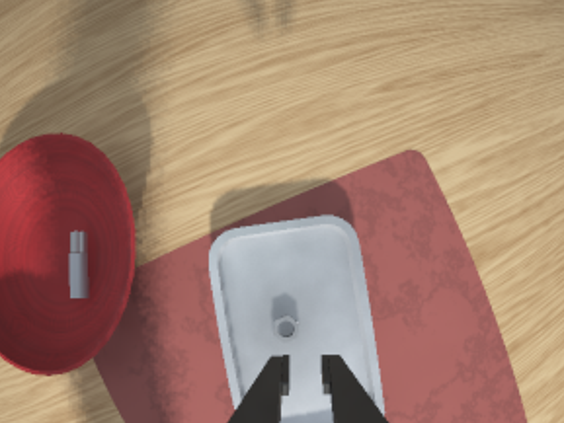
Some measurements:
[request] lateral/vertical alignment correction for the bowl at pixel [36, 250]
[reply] left by 21.1 centimetres / up by 0.4 centimetres
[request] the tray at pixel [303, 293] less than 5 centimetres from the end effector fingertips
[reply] no
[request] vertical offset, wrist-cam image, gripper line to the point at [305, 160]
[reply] up by 5.7 centimetres
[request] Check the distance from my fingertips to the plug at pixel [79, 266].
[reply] approximately 18.4 centimetres
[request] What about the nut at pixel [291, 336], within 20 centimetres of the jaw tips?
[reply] yes
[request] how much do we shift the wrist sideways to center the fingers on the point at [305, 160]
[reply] right by 0.2 centimetres
